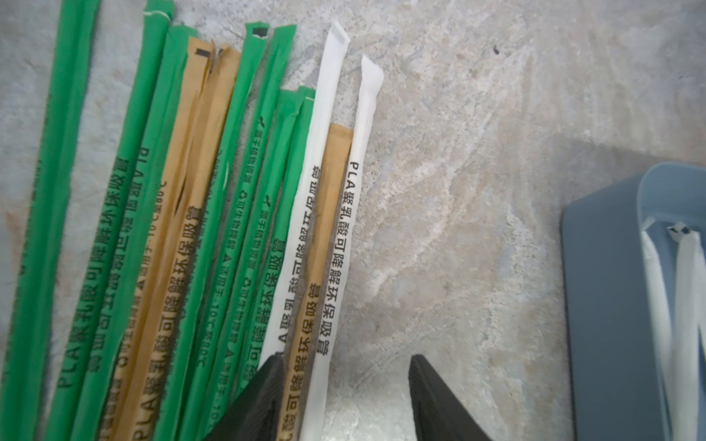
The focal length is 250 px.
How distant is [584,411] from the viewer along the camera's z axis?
0.128m

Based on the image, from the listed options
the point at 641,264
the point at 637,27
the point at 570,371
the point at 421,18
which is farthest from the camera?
the point at 637,27

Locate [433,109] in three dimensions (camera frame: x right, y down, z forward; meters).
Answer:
(0.051, -0.065, 0.151)

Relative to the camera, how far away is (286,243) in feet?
0.392

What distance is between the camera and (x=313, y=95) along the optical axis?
136 millimetres

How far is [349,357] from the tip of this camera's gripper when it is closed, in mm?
27

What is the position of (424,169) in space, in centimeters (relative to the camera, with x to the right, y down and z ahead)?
(4.4, -2.9, 14.3)

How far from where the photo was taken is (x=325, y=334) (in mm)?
118

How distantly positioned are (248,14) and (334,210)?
0.381ft

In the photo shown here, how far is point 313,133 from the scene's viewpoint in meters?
0.128

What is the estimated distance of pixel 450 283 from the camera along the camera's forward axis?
135 mm

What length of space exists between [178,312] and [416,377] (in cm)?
10.2

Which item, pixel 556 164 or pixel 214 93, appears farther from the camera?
pixel 556 164

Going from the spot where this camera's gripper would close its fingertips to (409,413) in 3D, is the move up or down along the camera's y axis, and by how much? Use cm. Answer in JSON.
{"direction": "down", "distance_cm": 3.6}

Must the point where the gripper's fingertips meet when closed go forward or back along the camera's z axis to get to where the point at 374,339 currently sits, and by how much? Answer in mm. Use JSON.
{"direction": "forward", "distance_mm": 28}

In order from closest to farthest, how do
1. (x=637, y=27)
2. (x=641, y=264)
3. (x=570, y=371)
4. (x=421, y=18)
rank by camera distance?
(x=641, y=264), (x=570, y=371), (x=421, y=18), (x=637, y=27)

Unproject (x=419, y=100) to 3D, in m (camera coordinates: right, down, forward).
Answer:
(0.043, -0.070, 0.150)

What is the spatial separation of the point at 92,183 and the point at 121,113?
0.034 meters

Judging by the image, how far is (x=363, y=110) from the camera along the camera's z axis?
5.54 inches

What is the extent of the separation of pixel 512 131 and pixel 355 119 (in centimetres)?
10.3

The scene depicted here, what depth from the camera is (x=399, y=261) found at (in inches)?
5.20

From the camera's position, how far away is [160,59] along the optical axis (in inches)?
4.89

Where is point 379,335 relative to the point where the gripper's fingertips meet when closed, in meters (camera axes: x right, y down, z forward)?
(0.015, 0.002, 0.029)

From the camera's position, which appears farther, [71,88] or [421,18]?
[421,18]

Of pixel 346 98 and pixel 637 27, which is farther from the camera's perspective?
pixel 637 27

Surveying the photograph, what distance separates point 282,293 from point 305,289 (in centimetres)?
1.1

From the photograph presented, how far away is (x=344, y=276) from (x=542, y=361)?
120 mm
